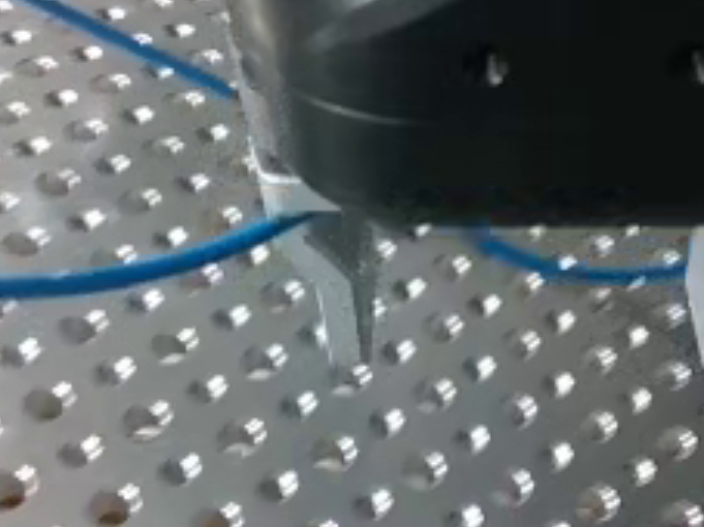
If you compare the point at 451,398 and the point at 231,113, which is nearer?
the point at 451,398

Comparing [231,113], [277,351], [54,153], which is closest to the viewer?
[277,351]

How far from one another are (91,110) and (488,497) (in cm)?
14.7

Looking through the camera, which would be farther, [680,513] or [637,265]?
[637,265]

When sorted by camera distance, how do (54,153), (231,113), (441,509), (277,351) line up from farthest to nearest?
(231,113)
(54,153)
(277,351)
(441,509)

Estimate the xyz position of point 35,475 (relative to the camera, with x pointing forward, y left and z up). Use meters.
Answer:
(0.194, 0.062, -0.042)

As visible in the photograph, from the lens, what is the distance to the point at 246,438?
205 mm

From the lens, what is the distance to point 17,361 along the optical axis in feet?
0.688

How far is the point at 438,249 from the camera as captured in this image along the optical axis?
0.809ft

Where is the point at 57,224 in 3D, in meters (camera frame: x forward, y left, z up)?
(0.235, 0.069, 0.009)

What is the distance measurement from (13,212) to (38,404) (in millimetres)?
54

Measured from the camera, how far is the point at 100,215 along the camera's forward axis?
0.239 meters

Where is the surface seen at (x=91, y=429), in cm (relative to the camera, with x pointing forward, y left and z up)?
(20.2, 5.3, -3.4)

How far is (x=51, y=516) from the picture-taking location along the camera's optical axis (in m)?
0.189

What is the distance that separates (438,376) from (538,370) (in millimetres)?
25

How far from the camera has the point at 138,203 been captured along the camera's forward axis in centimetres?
24.5

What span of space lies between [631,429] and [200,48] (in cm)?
16.5

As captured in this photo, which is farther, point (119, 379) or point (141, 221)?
point (141, 221)

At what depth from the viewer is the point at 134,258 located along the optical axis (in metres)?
0.231

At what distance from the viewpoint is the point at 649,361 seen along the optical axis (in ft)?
0.764

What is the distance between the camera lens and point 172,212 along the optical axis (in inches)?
9.55

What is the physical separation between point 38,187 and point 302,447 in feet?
0.311
